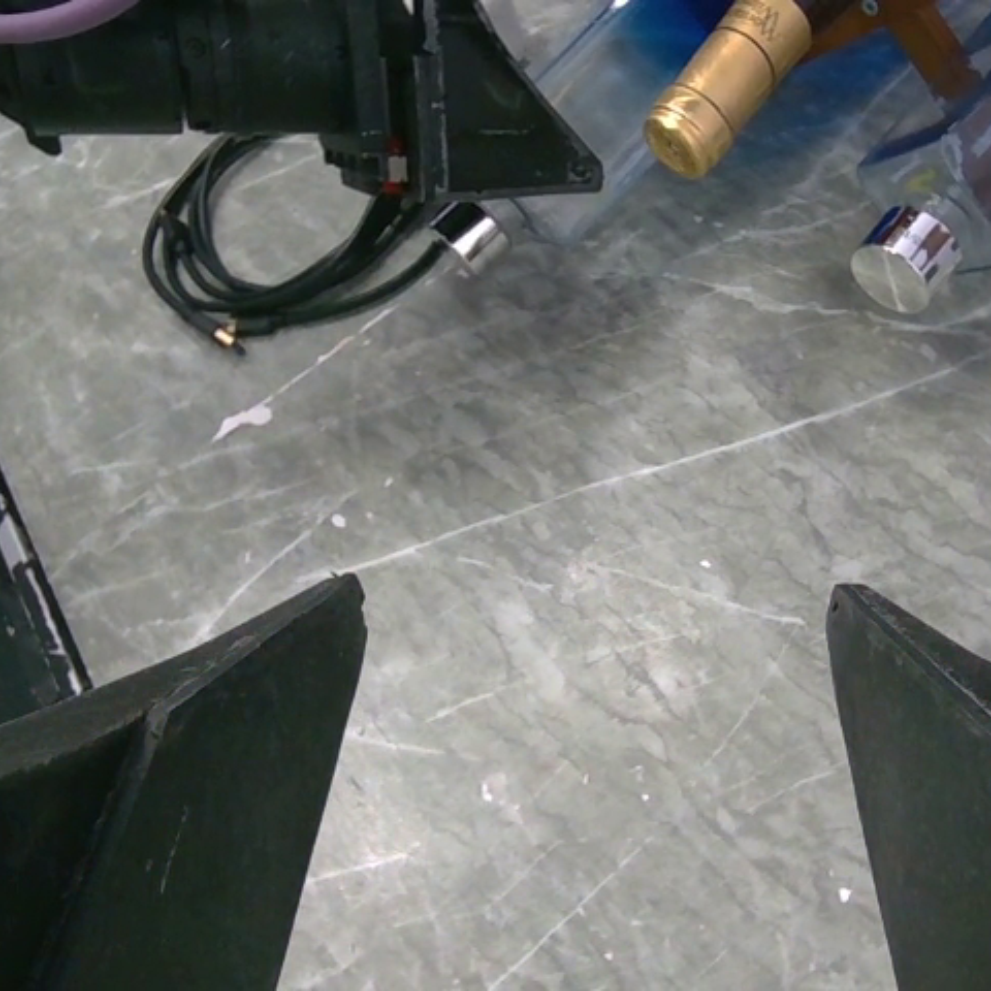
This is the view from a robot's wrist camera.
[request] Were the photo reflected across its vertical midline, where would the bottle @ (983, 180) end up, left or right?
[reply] Left.
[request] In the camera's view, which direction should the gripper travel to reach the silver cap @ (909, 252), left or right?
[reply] Right.
